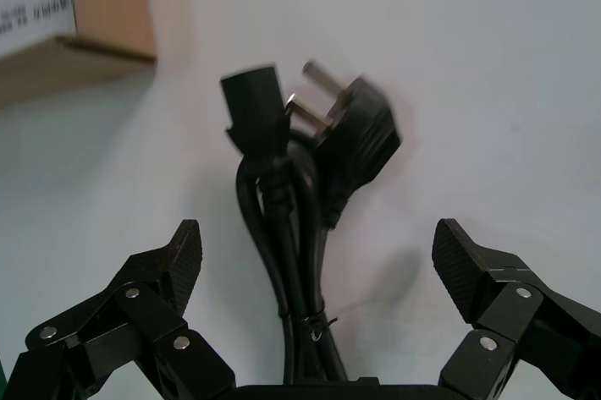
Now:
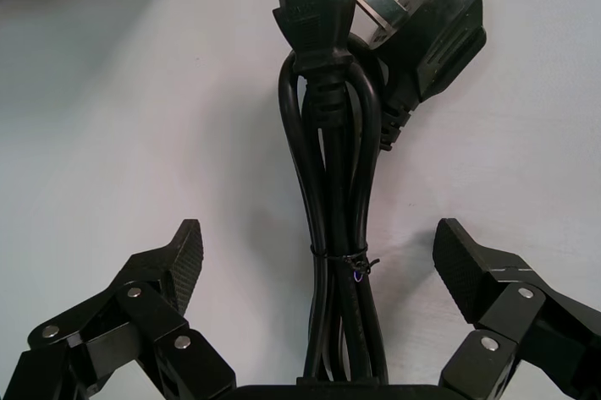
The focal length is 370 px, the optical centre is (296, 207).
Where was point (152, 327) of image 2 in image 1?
on the gripper
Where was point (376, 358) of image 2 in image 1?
hidden
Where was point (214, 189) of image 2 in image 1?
[233, 239]
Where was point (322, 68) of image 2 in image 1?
moved
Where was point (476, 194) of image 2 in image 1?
hidden
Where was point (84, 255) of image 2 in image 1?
hidden
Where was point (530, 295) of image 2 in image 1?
on the gripper
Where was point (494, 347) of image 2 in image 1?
on the gripper
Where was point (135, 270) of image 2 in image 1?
on the gripper
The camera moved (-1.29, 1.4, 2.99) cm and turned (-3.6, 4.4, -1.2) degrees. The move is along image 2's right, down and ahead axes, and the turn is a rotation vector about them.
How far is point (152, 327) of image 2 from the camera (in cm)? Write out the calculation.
In image 1: it moves with the camera, so can't triangulate
Estimated depth ≈ 9.1 cm
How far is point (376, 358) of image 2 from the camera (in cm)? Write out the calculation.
In image 1: hidden, so can't triangulate
Estimated depth ≈ 14.5 cm
